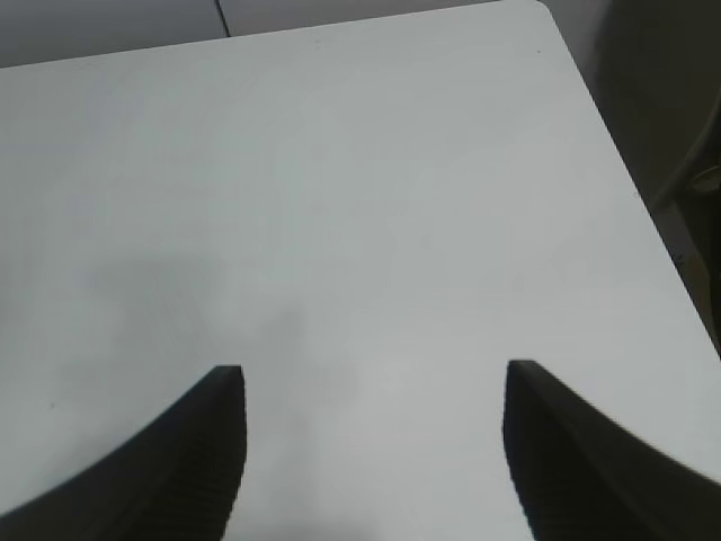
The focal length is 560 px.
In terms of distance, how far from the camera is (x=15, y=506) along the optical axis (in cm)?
35.5

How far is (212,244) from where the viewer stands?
0.471 meters

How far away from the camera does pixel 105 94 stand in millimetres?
591

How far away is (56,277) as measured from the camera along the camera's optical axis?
0.456 metres

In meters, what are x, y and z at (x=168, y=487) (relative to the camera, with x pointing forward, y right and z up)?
(0.078, -0.026, -0.033)

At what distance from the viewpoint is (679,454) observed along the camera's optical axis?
358 millimetres

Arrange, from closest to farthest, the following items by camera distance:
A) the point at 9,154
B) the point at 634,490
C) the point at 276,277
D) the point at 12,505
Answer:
1. the point at 634,490
2. the point at 12,505
3. the point at 276,277
4. the point at 9,154

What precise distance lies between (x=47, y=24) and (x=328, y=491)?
0.621m

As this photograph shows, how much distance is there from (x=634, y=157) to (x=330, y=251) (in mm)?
775

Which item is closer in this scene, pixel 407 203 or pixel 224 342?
pixel 224 342

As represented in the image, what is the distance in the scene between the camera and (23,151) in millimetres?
544

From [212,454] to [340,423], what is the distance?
293mm

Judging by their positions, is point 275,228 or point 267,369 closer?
point 267,369

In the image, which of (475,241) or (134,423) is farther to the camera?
(475,241)

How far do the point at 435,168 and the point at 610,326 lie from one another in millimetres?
199

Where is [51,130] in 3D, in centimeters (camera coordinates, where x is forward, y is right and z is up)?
(56.1, -30.5, 11.9)

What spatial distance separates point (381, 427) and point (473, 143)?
28.2 centimetres

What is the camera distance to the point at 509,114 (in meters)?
0.550

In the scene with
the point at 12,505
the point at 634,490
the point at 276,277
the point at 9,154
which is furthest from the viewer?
the point at 9,154

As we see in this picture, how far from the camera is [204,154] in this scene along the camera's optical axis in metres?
0.533

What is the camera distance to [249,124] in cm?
55.6

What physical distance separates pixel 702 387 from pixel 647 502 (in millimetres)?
377

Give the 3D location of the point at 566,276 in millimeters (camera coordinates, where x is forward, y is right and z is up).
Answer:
(439, 159, -20)
